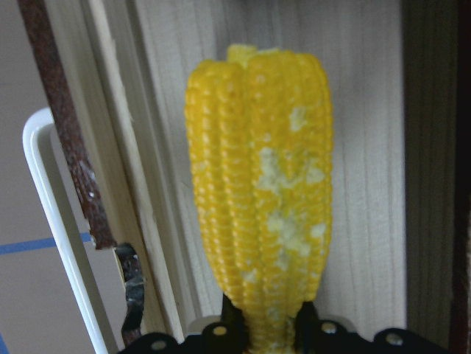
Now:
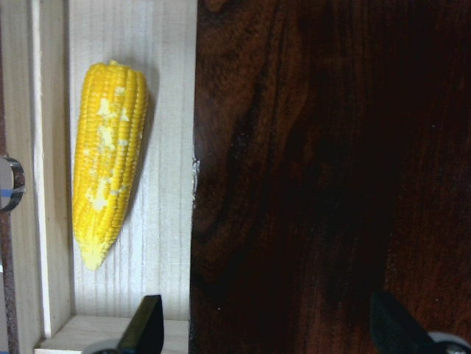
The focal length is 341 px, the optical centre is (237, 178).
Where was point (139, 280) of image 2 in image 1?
hidden
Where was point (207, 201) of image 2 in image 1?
out of view
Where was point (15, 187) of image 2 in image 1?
[127, 279]
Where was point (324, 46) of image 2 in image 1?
out of view
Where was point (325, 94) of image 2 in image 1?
out of view
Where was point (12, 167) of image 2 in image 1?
[116, 252]
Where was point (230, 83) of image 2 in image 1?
out of view
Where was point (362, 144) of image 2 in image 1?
out of view
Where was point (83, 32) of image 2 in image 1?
out of view
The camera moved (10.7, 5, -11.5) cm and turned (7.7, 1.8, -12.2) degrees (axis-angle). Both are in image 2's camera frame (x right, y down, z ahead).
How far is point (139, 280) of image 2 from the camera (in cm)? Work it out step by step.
In image 1: hidden, so can't triangulate
Depth by eye ≈ 34.1 cm
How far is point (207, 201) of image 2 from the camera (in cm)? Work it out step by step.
In image 1: out of view, so can't triangulate
Depth by eye ≈ 23.9 cm
